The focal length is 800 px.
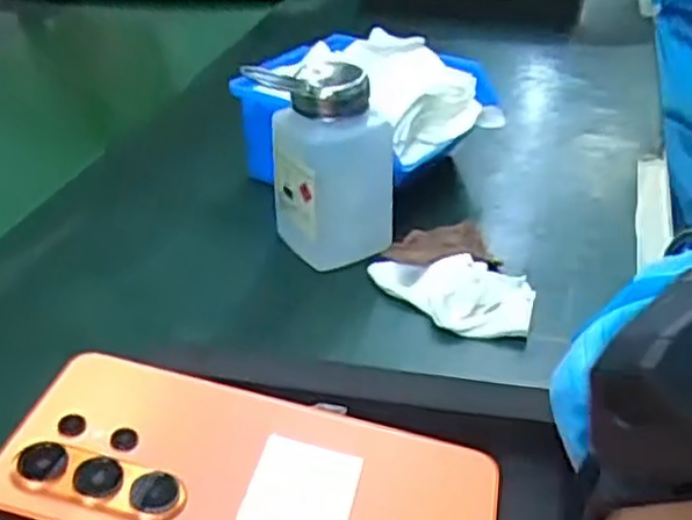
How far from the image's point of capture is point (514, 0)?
0.829m

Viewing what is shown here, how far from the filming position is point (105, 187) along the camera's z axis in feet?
1.763

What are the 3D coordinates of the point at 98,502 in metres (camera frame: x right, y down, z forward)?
(-0.081, 0.080, 0.263)

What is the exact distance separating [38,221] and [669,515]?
0.396m

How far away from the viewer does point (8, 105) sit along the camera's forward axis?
4.319ft

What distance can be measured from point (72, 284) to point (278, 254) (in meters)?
0.119

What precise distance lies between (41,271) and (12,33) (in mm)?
877

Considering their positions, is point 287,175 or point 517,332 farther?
point 287,175

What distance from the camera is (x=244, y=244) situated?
0.487m

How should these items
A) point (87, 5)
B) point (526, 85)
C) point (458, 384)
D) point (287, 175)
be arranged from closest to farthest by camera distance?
1. point (458, 384)
2. point (287, 175)
3. point (526, 85)
4. point (87, 5)

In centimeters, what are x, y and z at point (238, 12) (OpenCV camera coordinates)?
(-14.0, -32.3, 104.9)

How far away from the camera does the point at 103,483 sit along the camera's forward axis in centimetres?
26.8

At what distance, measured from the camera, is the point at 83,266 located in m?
0.478

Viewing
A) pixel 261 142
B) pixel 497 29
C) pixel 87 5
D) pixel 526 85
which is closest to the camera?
pixel 261 142

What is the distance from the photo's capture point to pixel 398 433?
30.8 cm

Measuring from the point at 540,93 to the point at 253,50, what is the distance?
549 millimetres

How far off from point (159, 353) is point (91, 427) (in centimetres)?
13.1

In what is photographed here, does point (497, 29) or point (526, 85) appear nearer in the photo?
point (526, 85)

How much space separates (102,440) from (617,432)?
181mm

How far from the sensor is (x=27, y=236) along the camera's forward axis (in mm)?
470

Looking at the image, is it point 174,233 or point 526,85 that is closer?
point 174,233

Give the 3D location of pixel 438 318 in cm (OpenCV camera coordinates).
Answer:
(4.8, 3.0, 41.3)

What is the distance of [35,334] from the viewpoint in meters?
0.428
